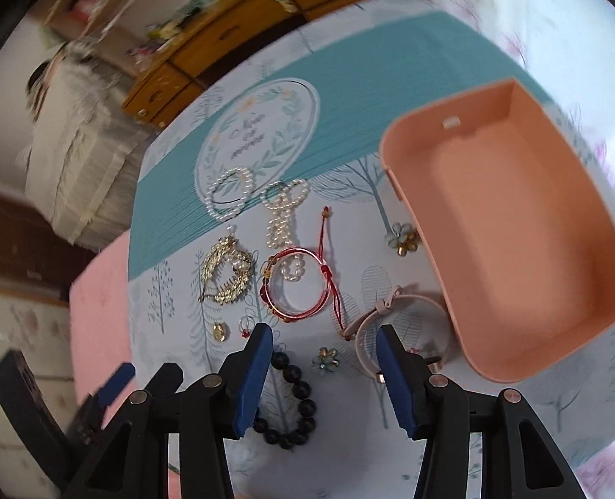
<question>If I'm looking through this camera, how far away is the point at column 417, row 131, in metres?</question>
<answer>0.164 metres</answer>
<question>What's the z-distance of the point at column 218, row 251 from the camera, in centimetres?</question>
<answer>27.5 centimetres</answer>
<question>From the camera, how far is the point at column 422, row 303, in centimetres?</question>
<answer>16.5 centimetres</answer>
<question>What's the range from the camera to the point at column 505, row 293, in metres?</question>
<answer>0.136 metres</answer>
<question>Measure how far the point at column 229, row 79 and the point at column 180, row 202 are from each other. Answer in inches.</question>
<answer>10.2 inches</answer>
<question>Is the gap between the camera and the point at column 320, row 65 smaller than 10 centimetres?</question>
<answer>No</answer>
